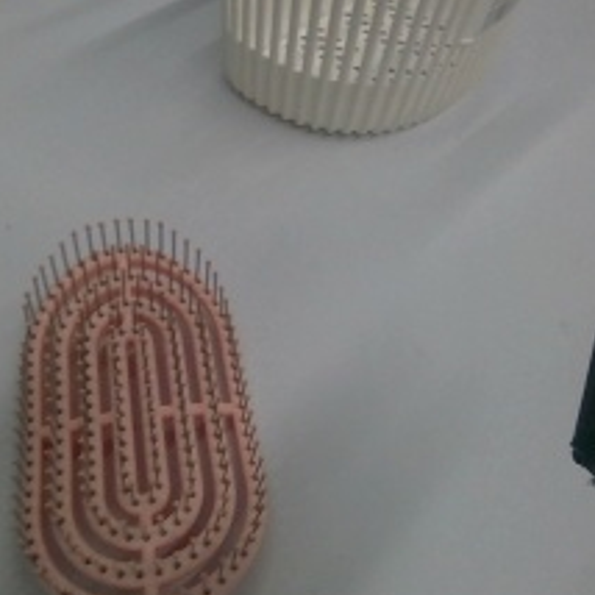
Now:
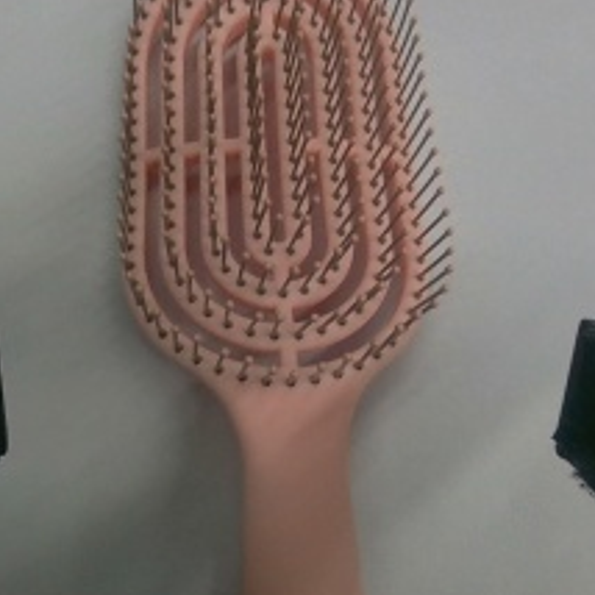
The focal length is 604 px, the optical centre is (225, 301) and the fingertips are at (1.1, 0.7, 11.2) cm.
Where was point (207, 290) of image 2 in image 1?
[88, 543]
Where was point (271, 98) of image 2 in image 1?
[133, 378]
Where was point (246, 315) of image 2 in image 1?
[118, 560]
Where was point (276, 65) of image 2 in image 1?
[136, 352]
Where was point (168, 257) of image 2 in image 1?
[57, 517]
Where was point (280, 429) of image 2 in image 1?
out of view
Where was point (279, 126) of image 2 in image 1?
[140, 399]
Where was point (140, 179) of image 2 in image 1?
[35, 452]
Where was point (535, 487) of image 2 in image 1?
out of view
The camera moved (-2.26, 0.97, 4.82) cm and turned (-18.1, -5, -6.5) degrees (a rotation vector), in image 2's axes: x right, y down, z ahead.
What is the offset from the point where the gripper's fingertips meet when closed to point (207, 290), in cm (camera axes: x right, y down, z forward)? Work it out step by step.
In image 1: (88, 543)
Lens distortion: small
With the camera's turn undone = (88, 543) rotated by (18.1, 5, 6.5) degrees = (136, 326)
Shift in x = 136 − 207 = -71 px
Pixels from centre = 136 − 225 = -89 px
Depth = (focal length × move right − pixels from centre × move ahead) ÷ shift = (604 × (-2.26) − (-89) × 4.82) ÷ (-71) = (-1365.04 − (-428.98)) ÷ (-71) = -936.06 ÷ (-71) = 13.2 cm
Right of the camera = (x − centre x) × depth ÷ focal length = (207 − 225) × 13.2 ÷ 604 = -0.4 cm
Down from the camera = (y − centre y) × depth ÷ focal length = (290 − 301) × 13.2 ÷ 604 = -0.2 cm
From the fingertips = (right, down, depth) − fingertips = (-0.4, -0.2, 13.2) − (1.1, 0.7, 11.2) = (-1.5, -0.9, 2.0) cm
Between the fingers? no
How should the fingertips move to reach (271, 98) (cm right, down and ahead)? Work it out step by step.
In image 1: (133, 378)
Lens distortion: small
With the camera's turn undone = (133, 378) rotated by (18.1, 5, 6.5) degrees = (189, 178)
Shift in x = 189 − 271 = -82 px
Pixels from centre = 189 − 225 = -36 px
Depth = (focal length × move right − pixels from centre × move ahead) ÷ shift = (604 × (-2.26) − (-36) × 4.82) ÷ (-82) = (-1365.04 − (-173.52)) ÷ (-82) = -1191.52 ÷ (-82) = 14.5 cm
Right of the camera = (x − centre x) × depth ÷ focal length = (271 − 225) × 14.5 ÷ 604 = 1.1 cm
Down from the camera = (y − centre y) × depth ÷ focal length = (98 − 301) × 14.5 ÷ 604 = -4.9 cm
From the fingertips = (right, down, depth) − fingertips = (1.1, -4.9, 14.5) − (1.1, 0.7, 11.2) = (0.0, -5.6, 3.3) cm
Between the fingers? no
